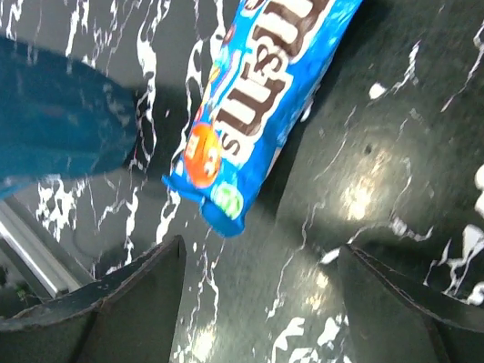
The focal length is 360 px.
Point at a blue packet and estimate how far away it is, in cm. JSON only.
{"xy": [281, 42], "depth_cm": 14.8}
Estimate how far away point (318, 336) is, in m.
0.171
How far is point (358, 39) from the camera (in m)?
0.153
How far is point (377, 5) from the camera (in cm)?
14.7
